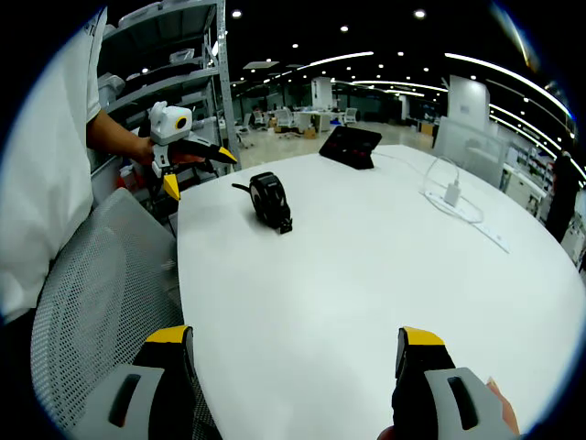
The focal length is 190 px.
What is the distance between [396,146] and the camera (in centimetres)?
85.3

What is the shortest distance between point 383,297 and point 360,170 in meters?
0.444

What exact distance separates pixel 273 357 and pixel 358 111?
237.54 inches

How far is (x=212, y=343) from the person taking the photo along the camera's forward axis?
0.178m

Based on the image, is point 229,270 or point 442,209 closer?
point 229,270

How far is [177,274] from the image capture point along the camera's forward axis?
299 mm

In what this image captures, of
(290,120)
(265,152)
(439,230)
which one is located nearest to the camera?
(439,230)

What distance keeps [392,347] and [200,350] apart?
8.28 inches

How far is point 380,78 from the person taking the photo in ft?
13.479

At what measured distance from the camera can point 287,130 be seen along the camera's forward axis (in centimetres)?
434.2

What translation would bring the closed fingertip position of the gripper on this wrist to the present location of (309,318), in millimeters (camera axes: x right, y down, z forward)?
(12, 35, 78)

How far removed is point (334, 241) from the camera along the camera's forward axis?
0.305 meters

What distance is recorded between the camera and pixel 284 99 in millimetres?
4790

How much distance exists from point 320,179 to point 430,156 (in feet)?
2.332

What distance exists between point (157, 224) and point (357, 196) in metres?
0.432

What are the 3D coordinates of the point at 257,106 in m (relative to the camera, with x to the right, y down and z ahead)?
(-1.132, -3.730, 4.787)

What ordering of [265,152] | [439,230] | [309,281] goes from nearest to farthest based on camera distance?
1. [309,281]
2. [439,230]
3. [265,152]

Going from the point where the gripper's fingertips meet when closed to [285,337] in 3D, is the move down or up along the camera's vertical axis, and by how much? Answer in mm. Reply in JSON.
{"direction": "down", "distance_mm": 51}

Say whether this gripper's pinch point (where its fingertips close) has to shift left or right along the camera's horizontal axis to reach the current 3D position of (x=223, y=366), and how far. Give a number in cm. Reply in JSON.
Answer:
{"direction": "left", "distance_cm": 7.9}

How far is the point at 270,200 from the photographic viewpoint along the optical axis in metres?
0.314

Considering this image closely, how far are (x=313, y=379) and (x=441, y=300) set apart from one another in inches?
7.63

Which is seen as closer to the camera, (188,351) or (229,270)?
(188,351)

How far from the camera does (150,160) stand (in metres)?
0.281

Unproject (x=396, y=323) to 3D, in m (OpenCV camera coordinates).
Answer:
(0.116, 0.105, 0.186)

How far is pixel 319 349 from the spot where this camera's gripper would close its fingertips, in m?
0.078

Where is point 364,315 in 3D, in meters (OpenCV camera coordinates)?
(0.080, 0.096, 0.200)

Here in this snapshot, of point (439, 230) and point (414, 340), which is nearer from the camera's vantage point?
point (414, 340)
